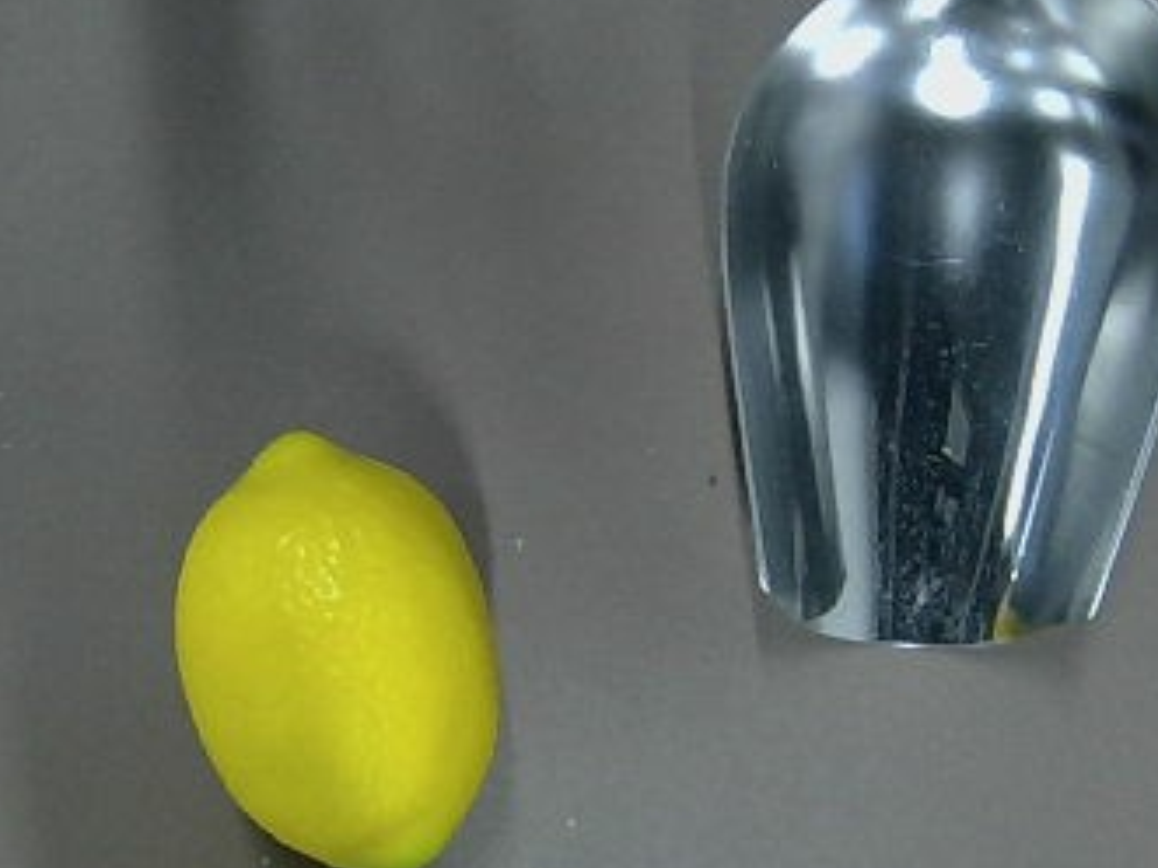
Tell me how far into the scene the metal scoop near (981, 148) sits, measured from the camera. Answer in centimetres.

31.8

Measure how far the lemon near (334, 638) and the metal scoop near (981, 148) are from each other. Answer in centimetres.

15.8

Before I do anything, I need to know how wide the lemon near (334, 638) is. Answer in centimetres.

6.9

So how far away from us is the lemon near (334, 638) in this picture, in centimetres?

30.9

